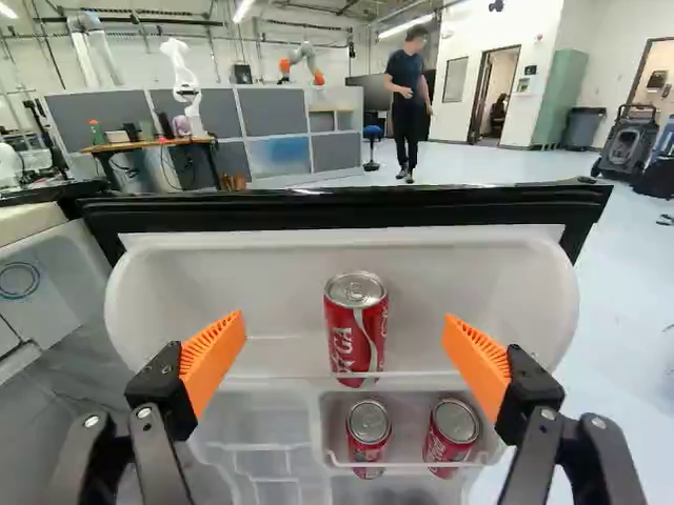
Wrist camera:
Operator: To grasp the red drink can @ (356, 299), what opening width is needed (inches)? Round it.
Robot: 2 inches
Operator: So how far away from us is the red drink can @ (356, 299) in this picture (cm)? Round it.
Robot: 20 centimetres
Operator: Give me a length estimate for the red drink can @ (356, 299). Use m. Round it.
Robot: 0.09 metres
